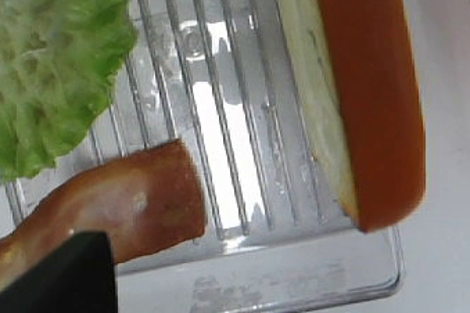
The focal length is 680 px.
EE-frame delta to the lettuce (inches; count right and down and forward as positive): [-4.0, +0.0, +5.7]
